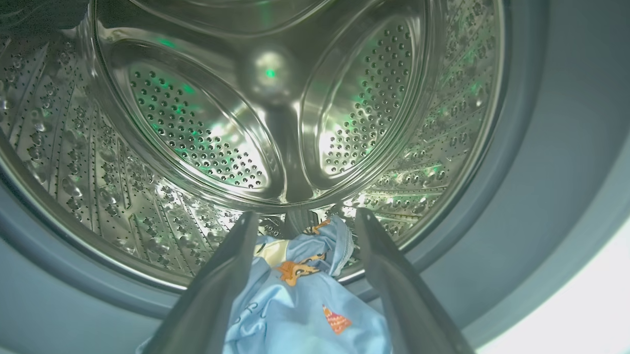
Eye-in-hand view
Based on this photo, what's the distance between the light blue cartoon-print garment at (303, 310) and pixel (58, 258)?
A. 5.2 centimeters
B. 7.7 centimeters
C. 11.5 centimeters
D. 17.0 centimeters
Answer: D.
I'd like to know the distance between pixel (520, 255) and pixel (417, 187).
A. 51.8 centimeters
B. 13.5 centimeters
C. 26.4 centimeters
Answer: C.
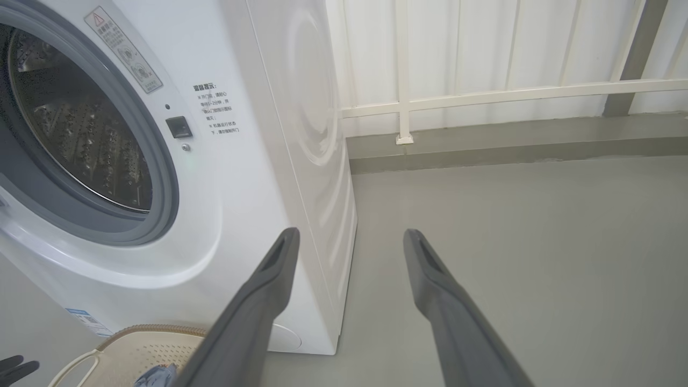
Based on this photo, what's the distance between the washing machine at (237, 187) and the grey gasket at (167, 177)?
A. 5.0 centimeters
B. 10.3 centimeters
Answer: B.
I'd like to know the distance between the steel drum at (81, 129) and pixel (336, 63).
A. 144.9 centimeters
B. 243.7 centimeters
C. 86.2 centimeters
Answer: C.
